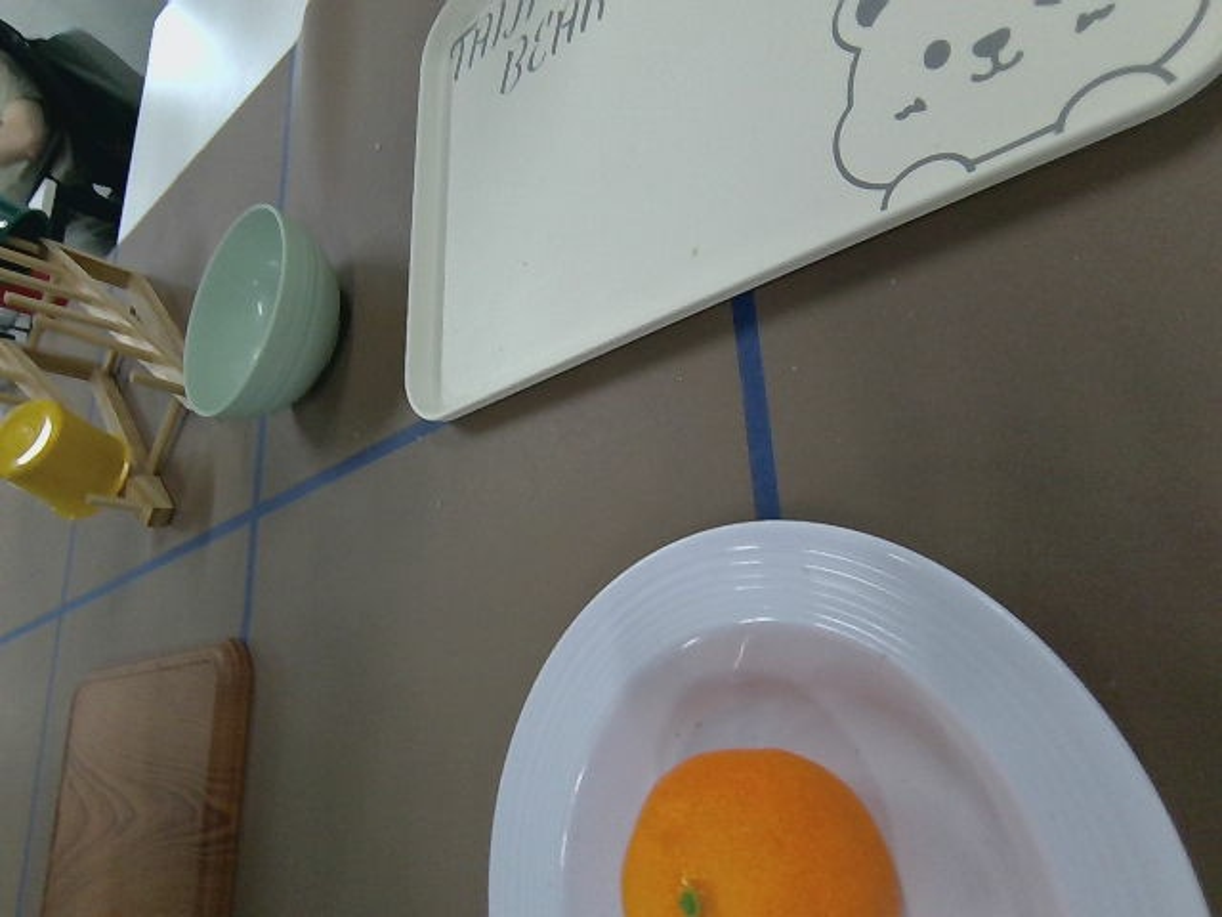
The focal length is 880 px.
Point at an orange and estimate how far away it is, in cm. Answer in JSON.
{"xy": [760, 837], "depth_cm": 22.0}
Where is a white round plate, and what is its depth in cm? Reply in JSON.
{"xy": [573, 726], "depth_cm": 30.4}
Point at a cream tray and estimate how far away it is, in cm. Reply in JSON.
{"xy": [671, 172], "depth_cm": 37.2}
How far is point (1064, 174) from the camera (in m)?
0.26
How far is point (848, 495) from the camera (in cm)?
28.5
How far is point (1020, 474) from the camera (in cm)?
24.9
